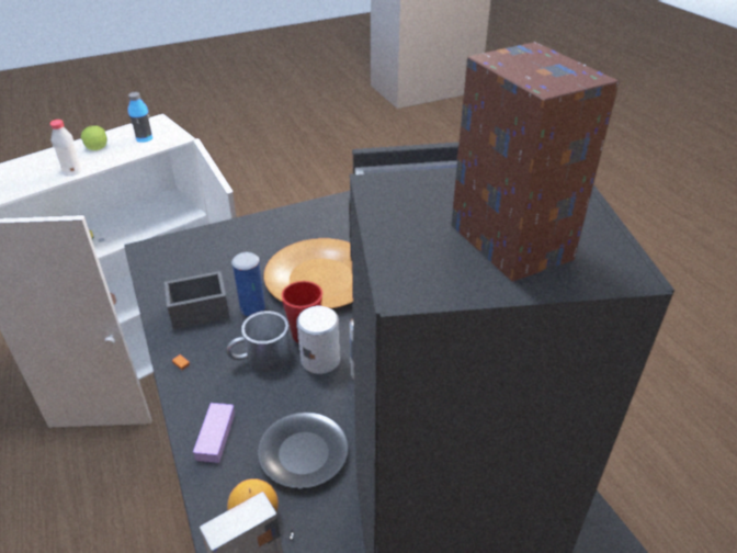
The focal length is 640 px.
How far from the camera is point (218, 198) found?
71.16 inches

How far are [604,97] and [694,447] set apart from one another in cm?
190.6

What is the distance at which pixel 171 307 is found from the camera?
1.260 meters

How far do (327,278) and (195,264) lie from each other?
12.33 inches

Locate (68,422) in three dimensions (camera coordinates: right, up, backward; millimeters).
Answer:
(-992, -484, -2065)

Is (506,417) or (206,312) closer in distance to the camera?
(506,417)

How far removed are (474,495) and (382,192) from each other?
0.332m

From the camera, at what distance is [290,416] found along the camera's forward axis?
3.617ft

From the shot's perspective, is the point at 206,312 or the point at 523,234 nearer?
the point at 523,234

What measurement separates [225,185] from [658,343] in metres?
1.672

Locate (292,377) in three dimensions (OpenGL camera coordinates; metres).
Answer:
(-0.144, -0.190, -1.193)

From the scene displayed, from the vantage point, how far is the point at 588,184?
510 mm

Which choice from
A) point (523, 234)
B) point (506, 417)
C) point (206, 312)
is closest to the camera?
point (523, 234)

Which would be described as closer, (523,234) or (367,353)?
(523,234)

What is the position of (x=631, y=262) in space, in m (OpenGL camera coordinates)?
(0.224, 0.012, -0.558)

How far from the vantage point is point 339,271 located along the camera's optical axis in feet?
4.712

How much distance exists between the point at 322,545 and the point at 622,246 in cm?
62.8

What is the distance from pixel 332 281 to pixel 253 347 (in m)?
0.299

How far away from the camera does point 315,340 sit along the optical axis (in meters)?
1.142

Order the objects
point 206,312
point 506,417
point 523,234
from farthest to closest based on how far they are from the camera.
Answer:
point 206,312 > point 506,417 > point 523,234

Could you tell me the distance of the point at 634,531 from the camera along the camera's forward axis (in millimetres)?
1818

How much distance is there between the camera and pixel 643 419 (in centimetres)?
212.2

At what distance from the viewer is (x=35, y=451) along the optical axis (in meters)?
2.002
